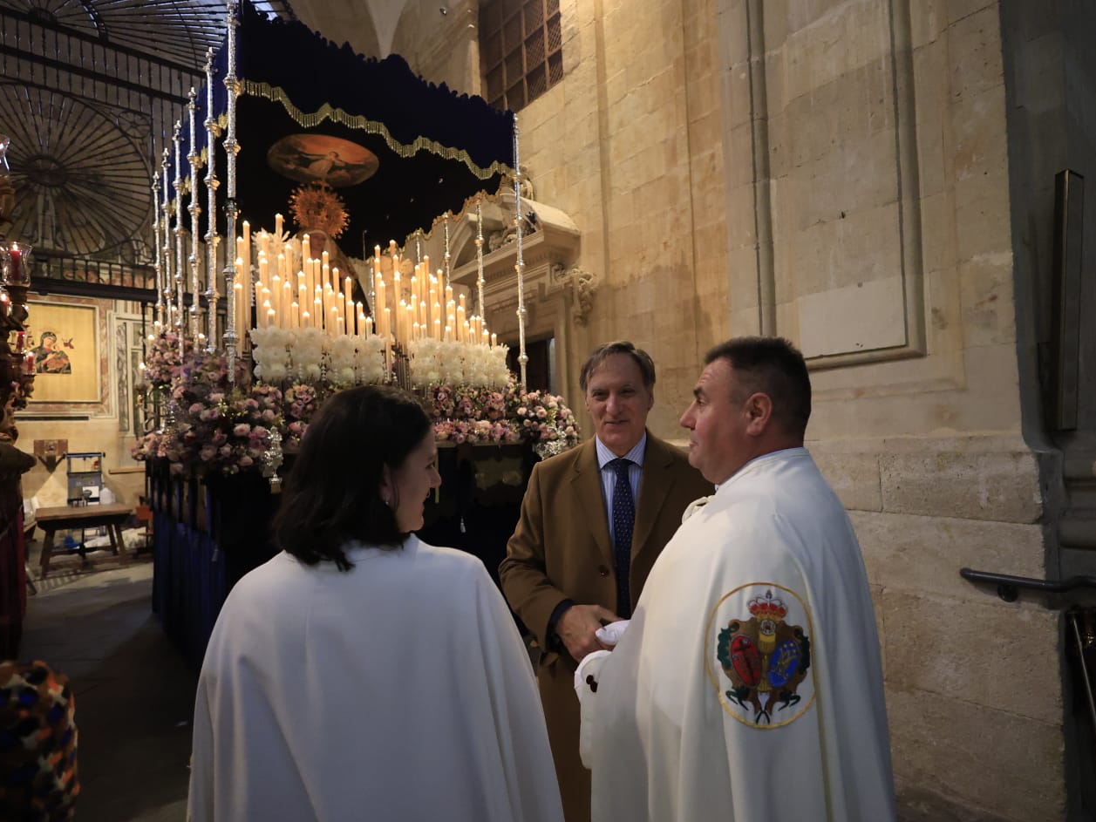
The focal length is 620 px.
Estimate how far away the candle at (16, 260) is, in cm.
501.6
